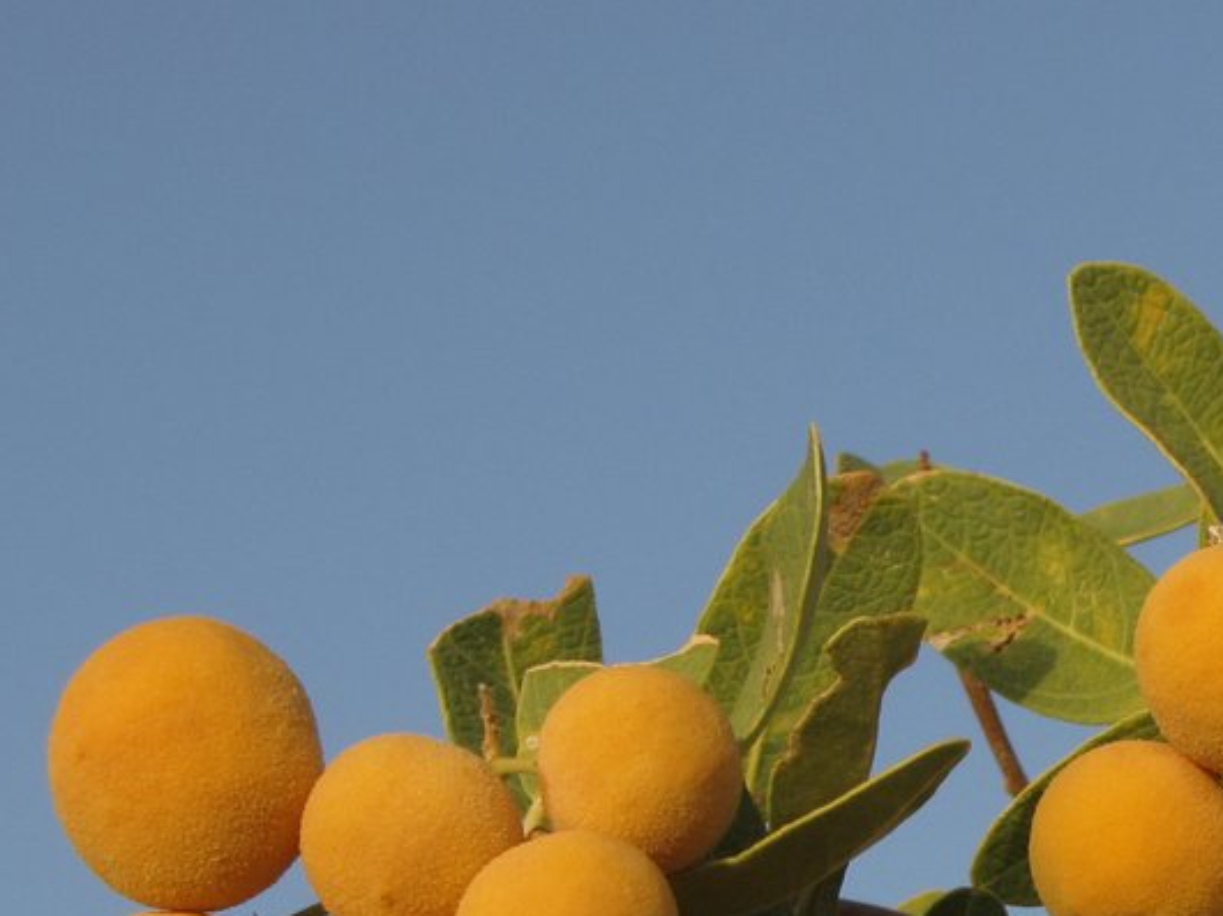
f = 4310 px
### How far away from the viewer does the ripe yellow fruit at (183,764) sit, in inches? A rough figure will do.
Somewhere near 10 in.

